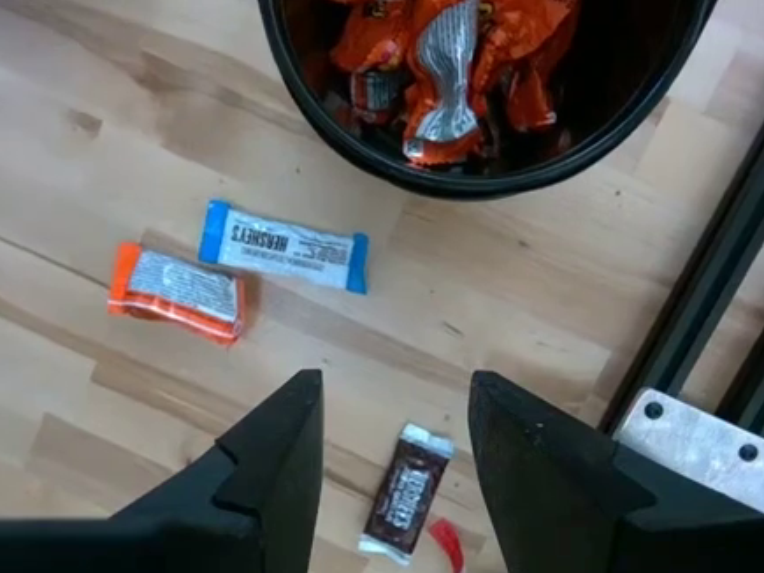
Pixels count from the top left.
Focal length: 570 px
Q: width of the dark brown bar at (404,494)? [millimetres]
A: around 32 millimetres
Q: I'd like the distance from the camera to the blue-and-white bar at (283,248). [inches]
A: around 12.0 inches
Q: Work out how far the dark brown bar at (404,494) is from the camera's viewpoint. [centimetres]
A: around 32.8 centimetres
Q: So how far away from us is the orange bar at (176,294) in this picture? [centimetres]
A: around 31.2 centimetres
